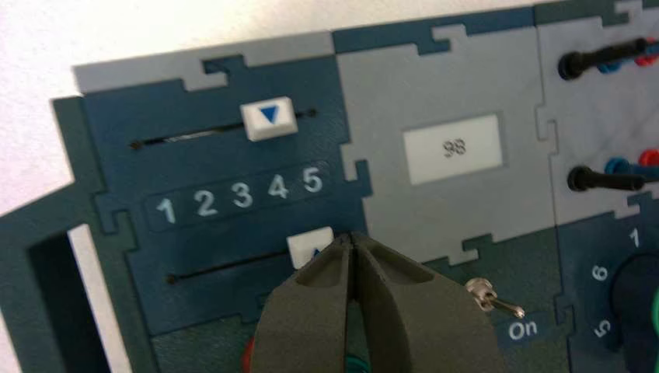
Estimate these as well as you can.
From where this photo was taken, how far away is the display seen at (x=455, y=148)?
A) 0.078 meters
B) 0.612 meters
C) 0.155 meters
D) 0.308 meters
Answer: C
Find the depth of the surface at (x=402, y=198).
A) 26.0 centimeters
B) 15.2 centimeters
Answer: B
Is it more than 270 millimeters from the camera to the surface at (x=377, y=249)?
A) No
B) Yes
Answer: A
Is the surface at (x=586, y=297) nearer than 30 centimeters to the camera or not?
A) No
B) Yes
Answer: B
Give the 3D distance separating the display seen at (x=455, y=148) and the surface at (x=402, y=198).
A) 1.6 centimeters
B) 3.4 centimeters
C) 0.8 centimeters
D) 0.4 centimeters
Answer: B
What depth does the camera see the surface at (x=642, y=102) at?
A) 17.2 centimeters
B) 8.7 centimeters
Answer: A
